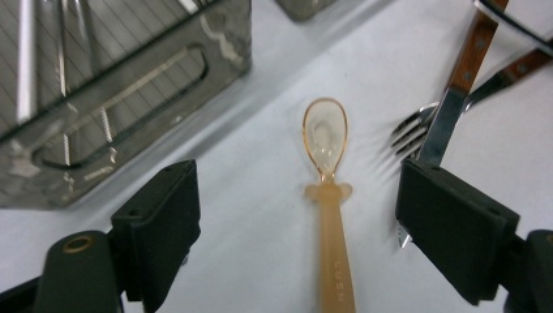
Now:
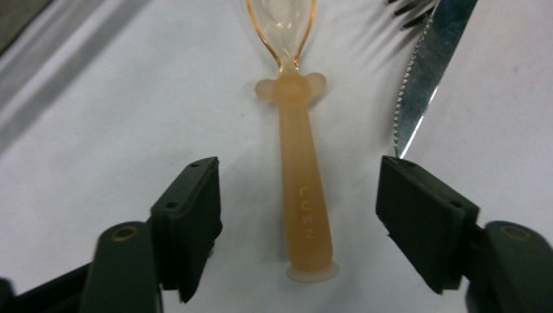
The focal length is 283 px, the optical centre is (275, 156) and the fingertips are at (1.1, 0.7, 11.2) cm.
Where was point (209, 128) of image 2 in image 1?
[268, 213]
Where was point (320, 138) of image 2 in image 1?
[347, 227]
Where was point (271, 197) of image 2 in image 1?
[310, 268]
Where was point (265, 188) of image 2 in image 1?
[304, 260]
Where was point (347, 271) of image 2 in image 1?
out of view
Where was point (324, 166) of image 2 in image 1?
[349, 247]
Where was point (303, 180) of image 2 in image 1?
[337, 256]
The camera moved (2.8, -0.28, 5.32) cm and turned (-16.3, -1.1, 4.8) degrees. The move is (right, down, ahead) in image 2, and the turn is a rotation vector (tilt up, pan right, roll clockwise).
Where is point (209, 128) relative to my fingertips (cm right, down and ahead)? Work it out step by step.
Match in image 1: (268, 213)
Lens distortion: small
Without the rotation = (268, 213) rotated by (16.3, 1.1, -4.8) degrees = (275, 132)
Shift in x = 275 − 209 = 66 px
Pixels from centre = 275 − 275 = 0 px
Depth = (focal length × move right − pixels from centre × move ahead) / shift = (283 × 2.8 − 0 × 5.32) / 66 = (792.4 − 0) / 66 = 792.4 / 66 = 12.0 cm
Right of the camera = (x − centre x) × depth / focal length = (209 − 275) × 12.0 / 283 = -2.8 cm
Down from the camera = (y − centre y) × depth / focal length = (128 − 156) × 12.0 / 283 = -1.2 cm
From the fingertips = (right, down, depth) − fingertips = (-2.8, -1.2, 12.0) − (1.1, 0.7, 11.2) = (-3.9, -1.9, 0.8) cm
Between the fingers? maybe
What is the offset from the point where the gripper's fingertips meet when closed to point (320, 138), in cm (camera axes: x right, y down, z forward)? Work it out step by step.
Match in image 1: (347, 227)
Lens distortion: small
Without the rotation = (347, 227) rotated by (16.3, 1.1, -4.8) degrees = (353, 139)
Shift in x = 353 − 320 = 33 px
Pixels from centre = 353 − 275 = 78 px
Depth = (focal length × move right − pixels from centre × move ahead) / shift = (283 × 2.8 − 78 × 5.32) / 33 = (792.4 − 414.96) / 33 = 377.44 / 33 = 11.4 cm
Right of the camera = (x − centre x) × depth / focal length = (320 − 275) × 11.4 / 283 = 1.8 cm
Down from the camera = (y − centre y) × depth / focal length = (138 − 156) × 11.4 / 283 = -0.7 cm
From the fingertips = (right, down, depth) − fingertips = (1.8, -0.7, 11.4) − (1.1, 0.7, 11.2) = (0.7, -1.4, 0.2) cm
Between the fingers? maybe
